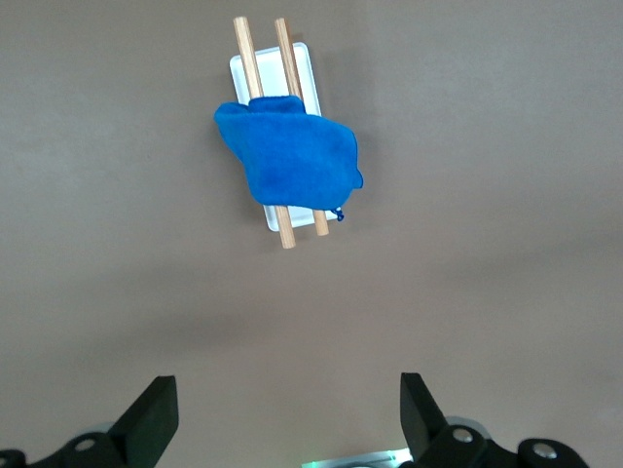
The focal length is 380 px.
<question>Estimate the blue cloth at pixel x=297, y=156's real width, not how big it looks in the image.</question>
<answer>About 5.4 inches.</answer>
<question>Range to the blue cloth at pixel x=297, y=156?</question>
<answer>About 15.6 inches.</answer>
